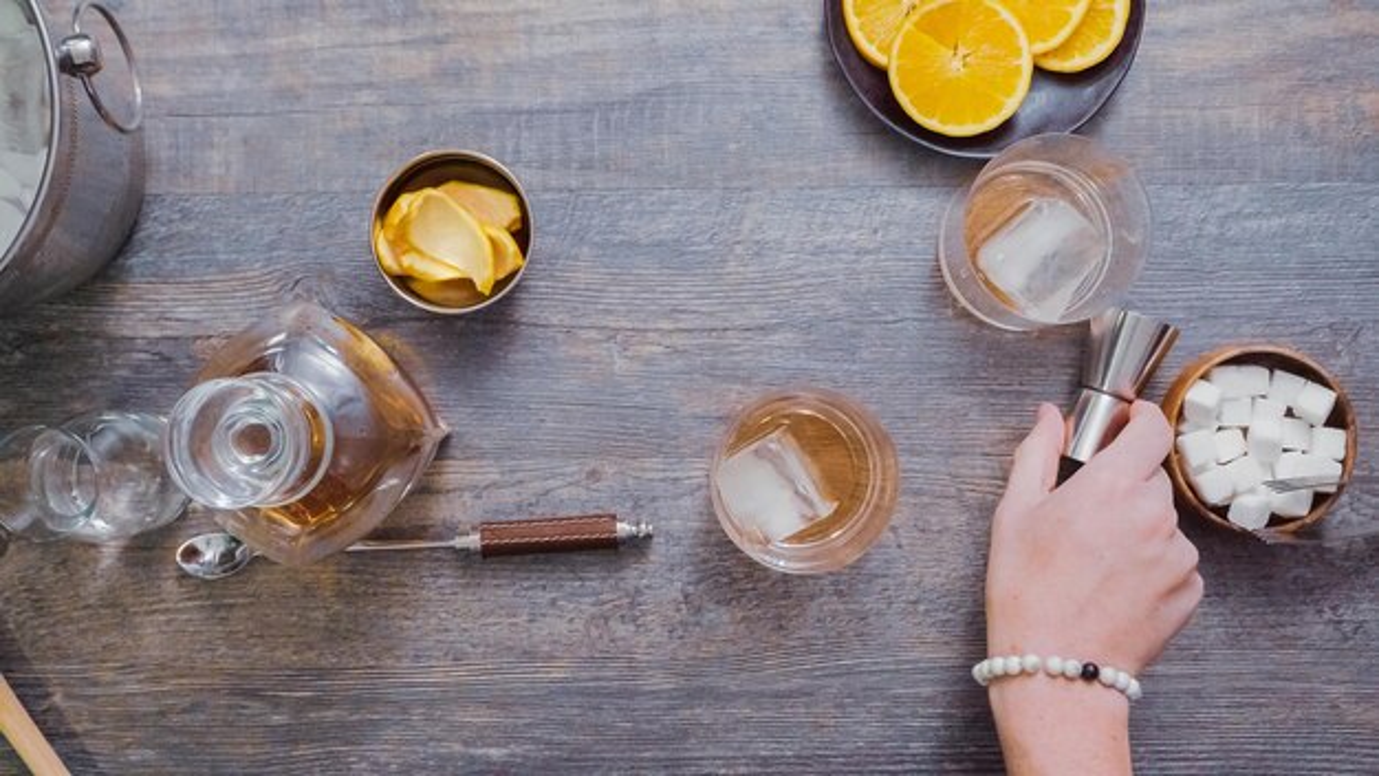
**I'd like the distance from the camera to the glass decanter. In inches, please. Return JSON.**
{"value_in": 29.6}

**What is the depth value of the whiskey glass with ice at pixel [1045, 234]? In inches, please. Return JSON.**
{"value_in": 33.4}

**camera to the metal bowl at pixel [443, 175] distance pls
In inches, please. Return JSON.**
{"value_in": 33.2}

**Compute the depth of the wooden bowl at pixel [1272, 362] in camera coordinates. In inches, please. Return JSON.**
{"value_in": 33.4}

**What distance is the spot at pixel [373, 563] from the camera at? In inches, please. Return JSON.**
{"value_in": 34.0}

